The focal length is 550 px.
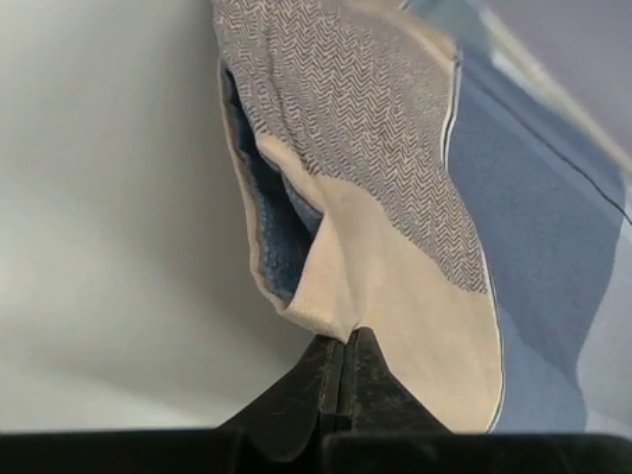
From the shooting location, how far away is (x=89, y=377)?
0.27m

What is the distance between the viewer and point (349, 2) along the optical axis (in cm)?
32.9

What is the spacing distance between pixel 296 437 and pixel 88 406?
225 mm

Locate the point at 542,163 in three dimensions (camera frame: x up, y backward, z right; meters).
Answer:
(0.059, -0.426, 0.181)

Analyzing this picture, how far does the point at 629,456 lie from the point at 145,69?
311 millimetres

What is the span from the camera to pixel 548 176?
0.43 m

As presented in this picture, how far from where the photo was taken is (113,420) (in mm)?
270

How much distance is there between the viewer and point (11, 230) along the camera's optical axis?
25.9cm

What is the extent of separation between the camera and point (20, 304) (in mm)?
257

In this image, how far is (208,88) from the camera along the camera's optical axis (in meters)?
0.32

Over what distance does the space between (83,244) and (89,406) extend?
0.255 ft

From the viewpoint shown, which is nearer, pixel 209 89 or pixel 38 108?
pixel 38 108

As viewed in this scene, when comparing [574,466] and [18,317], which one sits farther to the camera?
[18,317]

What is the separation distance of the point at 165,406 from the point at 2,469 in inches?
10.42

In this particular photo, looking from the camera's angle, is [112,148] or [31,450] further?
[112,148]

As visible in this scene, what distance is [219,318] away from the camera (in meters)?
0.30

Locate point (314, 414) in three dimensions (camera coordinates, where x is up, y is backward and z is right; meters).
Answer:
(-0.028, -0.084, 0.000)

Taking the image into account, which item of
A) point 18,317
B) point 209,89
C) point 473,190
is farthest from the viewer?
point 473,190

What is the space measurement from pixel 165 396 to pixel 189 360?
0.02 meters

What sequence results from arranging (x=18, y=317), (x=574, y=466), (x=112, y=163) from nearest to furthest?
(x=574, y=466) < (x=18, y=317) < (x=112, y=163)

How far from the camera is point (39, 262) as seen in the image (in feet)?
0.86

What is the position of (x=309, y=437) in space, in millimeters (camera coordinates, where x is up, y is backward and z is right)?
(-27, -73, -1)

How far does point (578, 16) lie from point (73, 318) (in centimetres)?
46.8
